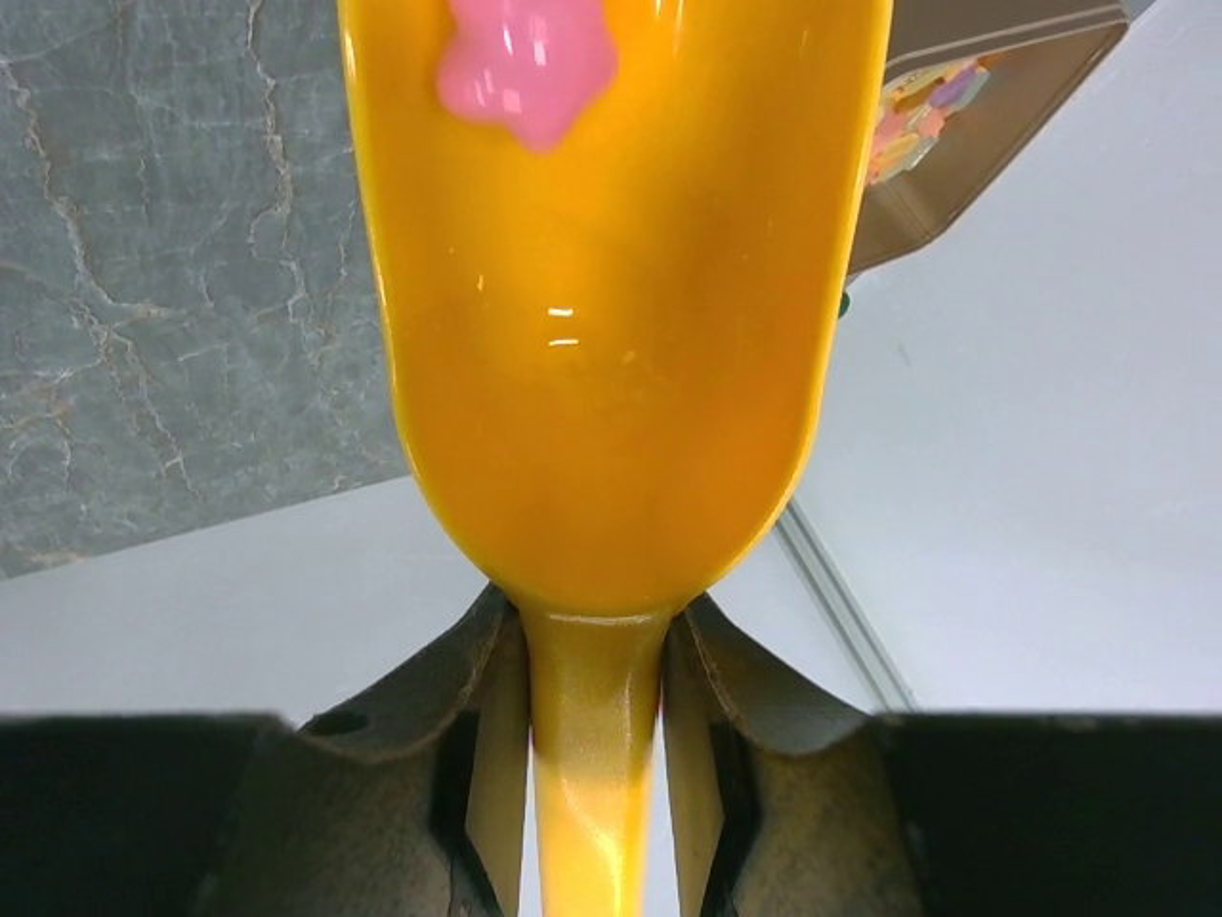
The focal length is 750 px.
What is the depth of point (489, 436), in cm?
10.3
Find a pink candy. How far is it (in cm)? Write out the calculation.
Location: (526, 58)
Edge pixels: (438, 76), (613, 76)
Span in pixels = 613 - 438 = 175 px
Real span ≈ 2.1 cm
Distance from the camera = focal length · real span / span in pixels = 750 · 2.1 / 175 = 9.0 cm
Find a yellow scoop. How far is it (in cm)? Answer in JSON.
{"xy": [611, 325], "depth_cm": 10.0}
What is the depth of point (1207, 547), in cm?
55.1
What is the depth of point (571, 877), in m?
0.129
